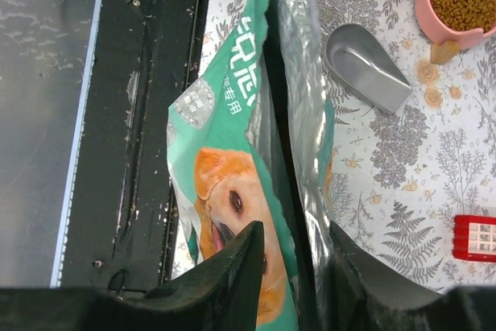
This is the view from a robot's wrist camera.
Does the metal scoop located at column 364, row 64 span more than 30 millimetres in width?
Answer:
Yes
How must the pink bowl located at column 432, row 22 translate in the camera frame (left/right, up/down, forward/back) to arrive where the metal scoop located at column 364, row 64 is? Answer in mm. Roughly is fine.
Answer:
93 to the left, then 54 down, then 23 forward
